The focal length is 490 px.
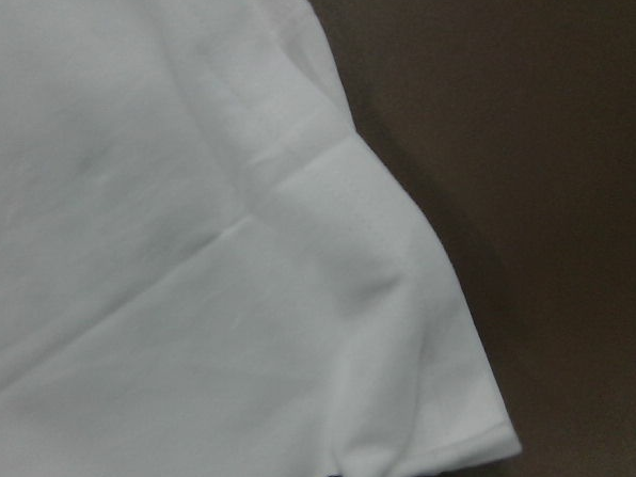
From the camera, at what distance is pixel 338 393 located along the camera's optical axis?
0.524ft

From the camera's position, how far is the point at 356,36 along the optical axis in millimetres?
168

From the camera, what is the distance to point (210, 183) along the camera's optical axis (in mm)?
164

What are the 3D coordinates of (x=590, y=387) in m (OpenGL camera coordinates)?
(0.091, -0.050, -0.164)

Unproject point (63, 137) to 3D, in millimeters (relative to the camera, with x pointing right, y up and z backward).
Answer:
(-85, 34, -165)

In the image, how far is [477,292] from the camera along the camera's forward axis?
0.165 metres

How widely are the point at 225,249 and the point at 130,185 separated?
38mm

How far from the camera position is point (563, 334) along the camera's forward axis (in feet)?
0.539

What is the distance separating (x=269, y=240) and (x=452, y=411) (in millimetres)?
81

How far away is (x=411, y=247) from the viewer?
158 millimetres

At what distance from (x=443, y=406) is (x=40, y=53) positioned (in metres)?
0.177

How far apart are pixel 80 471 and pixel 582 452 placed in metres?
0.167

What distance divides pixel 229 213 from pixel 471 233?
0.081 m

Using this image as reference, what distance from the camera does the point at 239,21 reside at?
0.541 feet

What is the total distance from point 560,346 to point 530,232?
39 mm

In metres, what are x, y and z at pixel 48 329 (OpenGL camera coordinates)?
(-0.090, -0.030, -0.164)

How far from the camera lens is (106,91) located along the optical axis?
0.165 meters

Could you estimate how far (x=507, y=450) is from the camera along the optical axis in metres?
0.161
